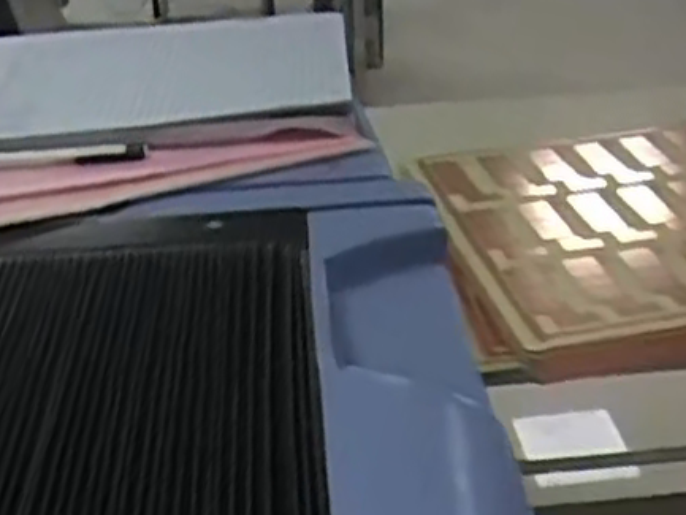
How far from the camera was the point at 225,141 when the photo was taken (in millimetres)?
641

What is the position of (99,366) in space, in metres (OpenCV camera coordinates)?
(-0.110, 0.049, 0.479)

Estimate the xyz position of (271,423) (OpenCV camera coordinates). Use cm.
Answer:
(-2.9, 6.8, 42.9)

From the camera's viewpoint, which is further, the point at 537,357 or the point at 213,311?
the point at 537,357

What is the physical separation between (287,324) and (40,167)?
0.225 m

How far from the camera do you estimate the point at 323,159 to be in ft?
2.079

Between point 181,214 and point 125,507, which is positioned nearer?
point 125,507

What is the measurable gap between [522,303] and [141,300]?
0.391m

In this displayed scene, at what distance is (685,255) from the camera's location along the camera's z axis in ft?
2.806

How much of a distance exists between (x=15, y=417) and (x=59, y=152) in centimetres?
22.9

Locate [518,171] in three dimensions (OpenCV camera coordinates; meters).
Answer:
(0.166, -0.081, 0.987)

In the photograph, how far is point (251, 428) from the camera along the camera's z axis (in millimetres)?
427

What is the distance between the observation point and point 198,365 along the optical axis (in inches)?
18.66

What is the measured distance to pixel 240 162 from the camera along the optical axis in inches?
24.98

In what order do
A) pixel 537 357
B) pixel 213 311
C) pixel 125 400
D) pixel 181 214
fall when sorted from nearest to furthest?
pixel 125 400 → pixel 213 311 → pixel 181 214 → pixel 537 357

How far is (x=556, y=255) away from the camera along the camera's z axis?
87.2 centimetres

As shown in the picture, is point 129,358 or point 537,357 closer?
point 129,358

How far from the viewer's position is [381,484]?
0.423 metres

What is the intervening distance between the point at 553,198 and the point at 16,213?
517mm

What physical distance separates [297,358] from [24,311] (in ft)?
0.467

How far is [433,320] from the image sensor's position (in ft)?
1.798

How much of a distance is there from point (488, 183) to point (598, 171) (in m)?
0.104

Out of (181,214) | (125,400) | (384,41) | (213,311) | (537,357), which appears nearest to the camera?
(125,400)
